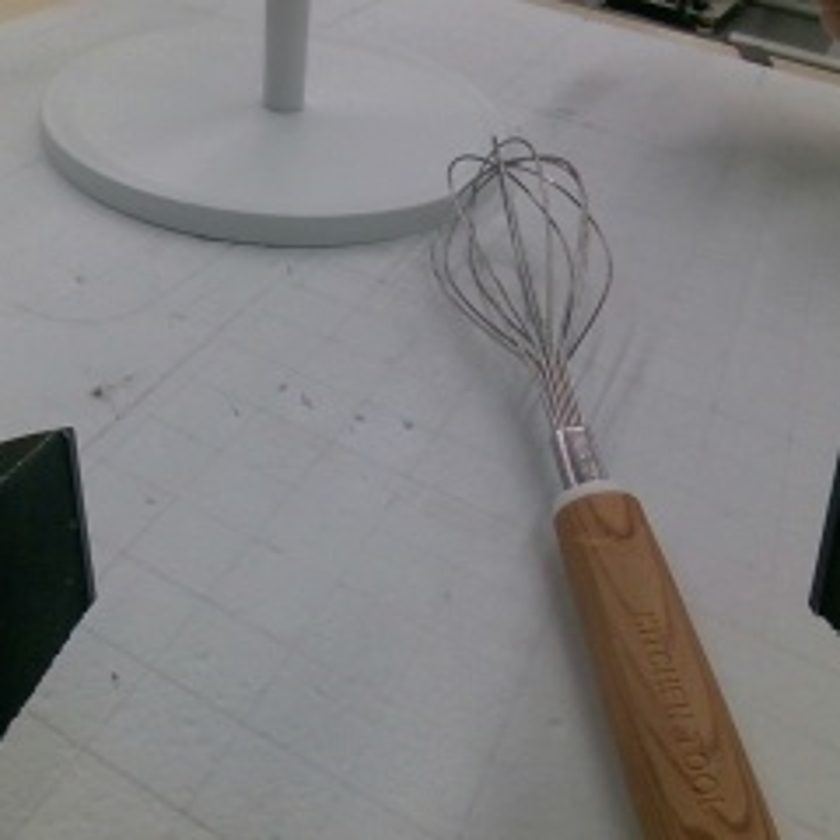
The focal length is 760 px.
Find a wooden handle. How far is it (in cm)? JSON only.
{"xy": [691, 778], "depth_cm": 13.8}
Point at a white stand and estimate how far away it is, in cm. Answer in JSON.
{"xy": [295, 166], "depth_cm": 31.0}
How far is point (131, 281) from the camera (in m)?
0.259
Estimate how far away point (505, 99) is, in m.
0.423
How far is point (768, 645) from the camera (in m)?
0.181
